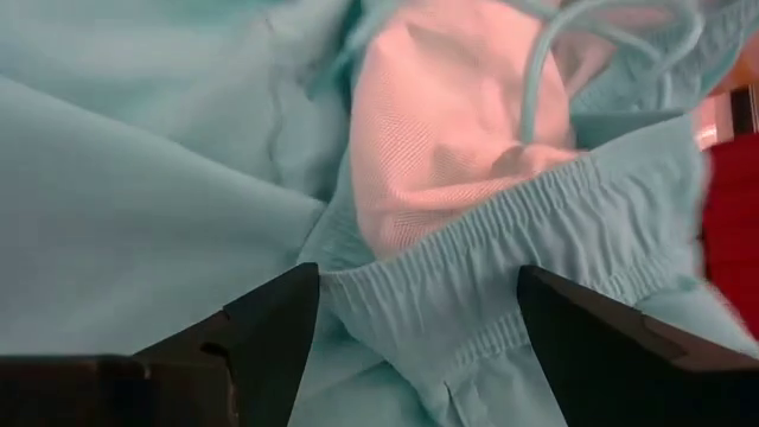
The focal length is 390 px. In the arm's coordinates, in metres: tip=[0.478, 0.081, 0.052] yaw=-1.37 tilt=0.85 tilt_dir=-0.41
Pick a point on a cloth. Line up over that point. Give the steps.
Cloth: at (731, 209)
Spot straight below the gripper: (418, 280)
Gap right in the picture ≈ 0.313 m
Gap up in the picture ≈ 0.080 m
Picture right, in the arm's axes = (cos(yaw), sin(yaw)) = (cos(-1.37), sin(-1.37)) = (0.199, -0.980)
Picture up, in the arm's axes = (-sin(yaw), cos(yaw)) = (0.980, 0.199)
Move = gap right × picture right + gap up × picture up = 0.313 × (0.199, -0.980) + 0.080 × (0.980, 0.199) = (0.141, -0.291) m
New position = tip + move = (0.478, 0.081) + (0.141, -0.291) = (0.619, -0.210) m
Distance to move = √(0.141² + (-0.291)²) = 0.323 m
Lined up before the move (within 0.02 m)? 0.323 ≥ 0.02, so no
